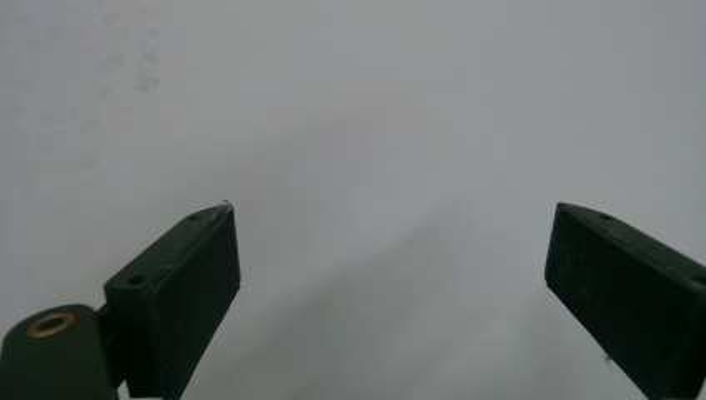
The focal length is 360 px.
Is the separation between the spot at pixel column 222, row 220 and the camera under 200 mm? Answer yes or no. Yes
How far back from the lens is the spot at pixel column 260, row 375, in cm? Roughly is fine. Approximately 12 cm.
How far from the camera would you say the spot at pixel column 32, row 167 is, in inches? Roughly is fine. Somewhere near 7 in.
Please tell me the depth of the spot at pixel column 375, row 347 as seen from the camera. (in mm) I'd say 126 mm.
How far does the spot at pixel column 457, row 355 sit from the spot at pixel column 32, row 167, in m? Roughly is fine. About 0.20 m, straight-line.
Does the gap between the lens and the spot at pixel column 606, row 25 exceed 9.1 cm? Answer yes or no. Yes
